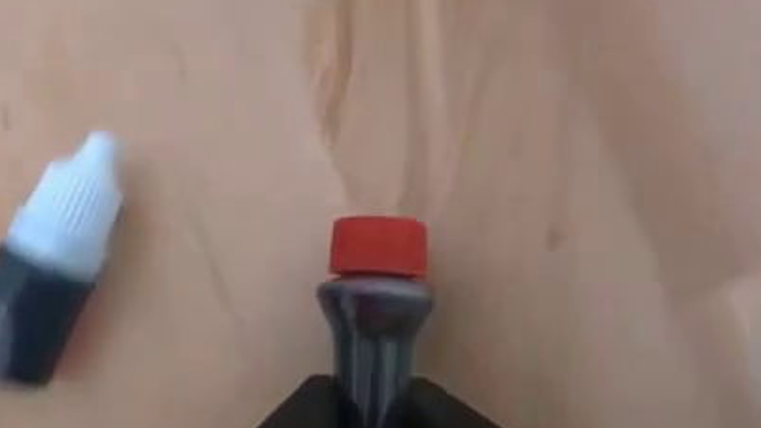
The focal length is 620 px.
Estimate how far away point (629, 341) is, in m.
0.104
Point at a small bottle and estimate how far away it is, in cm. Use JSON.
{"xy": [50, 258], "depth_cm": 10.7}
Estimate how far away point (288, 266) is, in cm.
11.3
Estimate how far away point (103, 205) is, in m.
0.113
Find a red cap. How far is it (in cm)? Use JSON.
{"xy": [377, 245], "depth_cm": 9.3}
